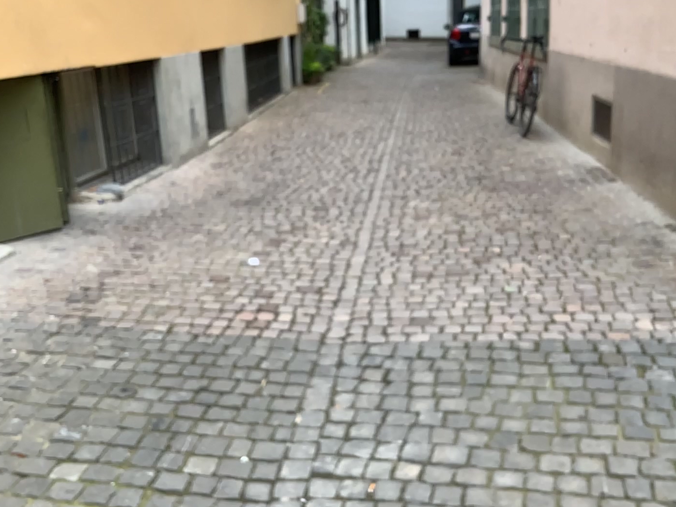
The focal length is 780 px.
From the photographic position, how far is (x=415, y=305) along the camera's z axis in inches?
157

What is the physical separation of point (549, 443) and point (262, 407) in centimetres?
108

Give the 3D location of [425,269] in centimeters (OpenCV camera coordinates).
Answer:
(51, 9, 449)

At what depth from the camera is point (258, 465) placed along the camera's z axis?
2.66m

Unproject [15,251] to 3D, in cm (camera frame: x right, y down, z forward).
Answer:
(-203, -2, 496)

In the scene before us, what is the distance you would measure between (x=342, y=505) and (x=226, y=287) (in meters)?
2.08

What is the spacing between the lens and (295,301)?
4.10m

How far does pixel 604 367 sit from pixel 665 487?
83 cm

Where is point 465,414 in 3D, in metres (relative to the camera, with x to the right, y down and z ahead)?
(0.48, 0.60, 2.91)

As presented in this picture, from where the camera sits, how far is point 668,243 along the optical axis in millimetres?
4641

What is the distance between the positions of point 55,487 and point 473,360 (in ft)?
5.61

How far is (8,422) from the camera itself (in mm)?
2907

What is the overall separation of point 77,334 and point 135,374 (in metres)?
0.55

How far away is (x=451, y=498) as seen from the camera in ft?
7.94

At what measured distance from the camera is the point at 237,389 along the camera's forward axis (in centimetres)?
318

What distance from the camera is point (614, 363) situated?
126 inches

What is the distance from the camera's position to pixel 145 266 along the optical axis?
4678 mm
